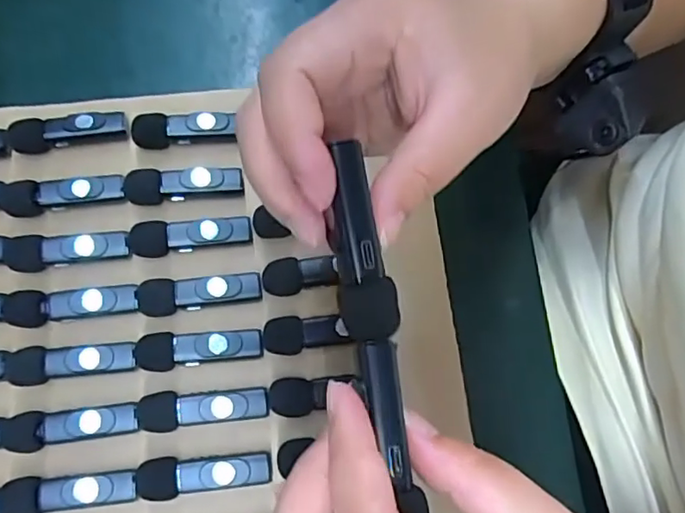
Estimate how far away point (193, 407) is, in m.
0.288
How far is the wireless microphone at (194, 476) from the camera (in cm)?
28.7
